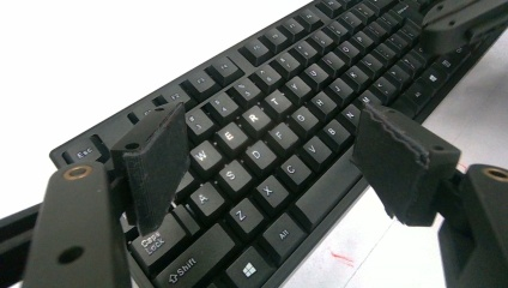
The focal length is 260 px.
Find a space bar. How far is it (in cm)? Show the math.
Position in the image: (314, 204)
Endpoints: (318, 178), (339, 198)
Span in the image = sqrt((339 - 318)^2 + (198 - 178)^2) = 29 px
True span ≈ 1.6 cm
Depth = focal length * true span / span in the image = 260 * 1.6 / 29 = 14.3 cm
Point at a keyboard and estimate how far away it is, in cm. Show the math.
Position in the image: (273, 97)
Endpoints: (239, 42), (339, 216)
Span in the image = sqrt((339 - 239)^2 + (216 - 42)^2) = 201 px
True span ≈ 13.0 cm
Depth = focal length * true span / span in the image = 260 * 13.0 / 201 = 16.8 cm
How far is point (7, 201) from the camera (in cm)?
13.7
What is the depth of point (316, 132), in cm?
16.3
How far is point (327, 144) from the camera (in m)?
0.160
